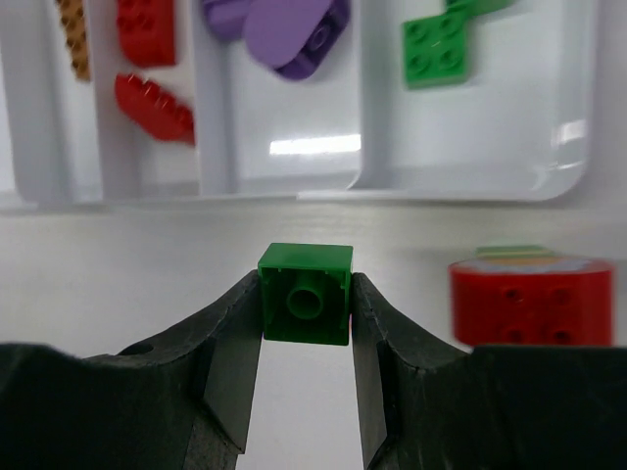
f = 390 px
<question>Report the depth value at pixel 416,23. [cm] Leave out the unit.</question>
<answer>19.8</answer>
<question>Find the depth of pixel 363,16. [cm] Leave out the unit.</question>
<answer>20.7</answer>
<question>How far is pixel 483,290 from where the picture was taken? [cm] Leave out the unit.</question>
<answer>15.6</answer>
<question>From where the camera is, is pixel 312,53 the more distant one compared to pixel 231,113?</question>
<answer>No.</answer>
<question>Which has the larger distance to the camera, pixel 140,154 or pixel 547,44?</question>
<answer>pixel 140,154</answer>
